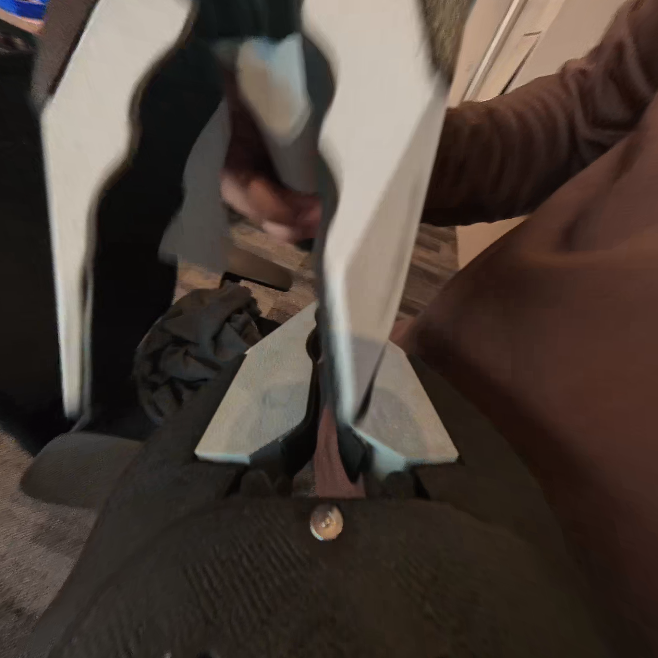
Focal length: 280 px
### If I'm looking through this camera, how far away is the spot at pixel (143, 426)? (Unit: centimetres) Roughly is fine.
I'd estimate 59 cm.

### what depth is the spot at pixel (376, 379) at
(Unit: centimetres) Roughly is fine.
Approximately 9 cm.

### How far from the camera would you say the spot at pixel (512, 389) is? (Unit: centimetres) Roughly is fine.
It's 12 cm away.

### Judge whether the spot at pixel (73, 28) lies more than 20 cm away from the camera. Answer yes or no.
No

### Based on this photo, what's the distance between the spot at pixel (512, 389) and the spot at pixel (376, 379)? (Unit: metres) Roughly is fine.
Roughly 0.08 m.

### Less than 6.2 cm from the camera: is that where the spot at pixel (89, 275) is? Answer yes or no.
No

